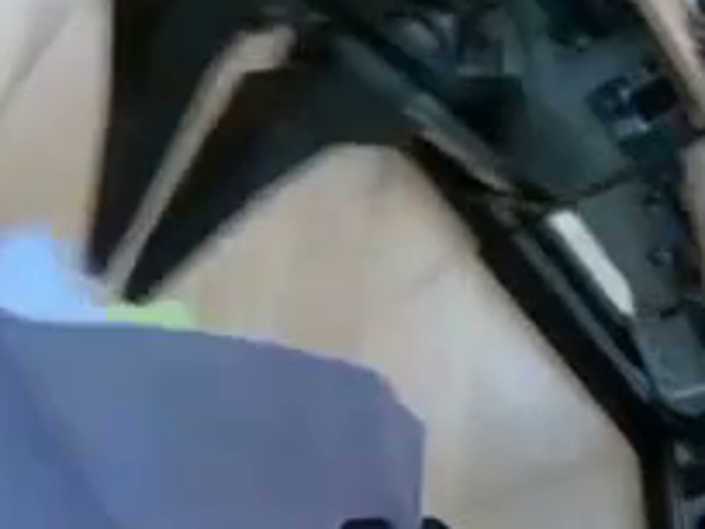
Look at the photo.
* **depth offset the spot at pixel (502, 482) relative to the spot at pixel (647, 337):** -24 centimetres
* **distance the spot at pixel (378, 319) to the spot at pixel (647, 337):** 34 centimetres
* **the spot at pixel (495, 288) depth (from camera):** 69 centimetres
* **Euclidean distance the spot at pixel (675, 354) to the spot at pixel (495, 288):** 19 centimetres
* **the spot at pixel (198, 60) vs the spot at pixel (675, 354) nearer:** The spot at pixel (198, 60)
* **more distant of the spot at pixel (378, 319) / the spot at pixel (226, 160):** The spot at pixel (378, 319)
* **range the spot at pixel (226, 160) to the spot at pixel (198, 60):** 3 centimetres
